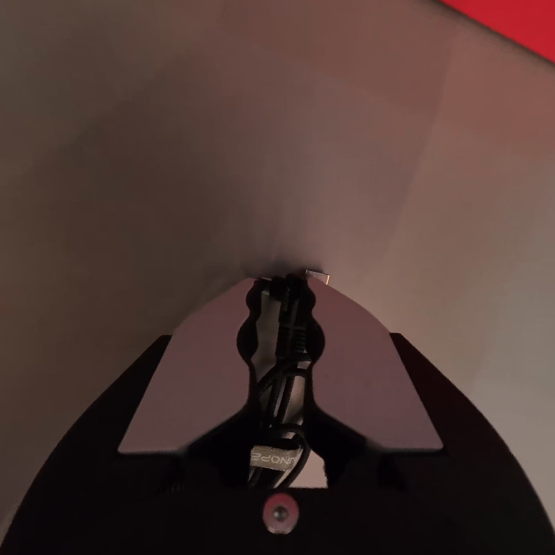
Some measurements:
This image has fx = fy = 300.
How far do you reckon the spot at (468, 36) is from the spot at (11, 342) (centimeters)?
24.9 cm
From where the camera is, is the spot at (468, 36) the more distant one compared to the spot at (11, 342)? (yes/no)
yes
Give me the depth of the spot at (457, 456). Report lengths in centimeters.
5.9 cm
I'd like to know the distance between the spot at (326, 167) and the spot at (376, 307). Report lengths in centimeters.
7.6 cm
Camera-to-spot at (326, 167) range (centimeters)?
14.8 cm
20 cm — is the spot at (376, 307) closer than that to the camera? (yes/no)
yes
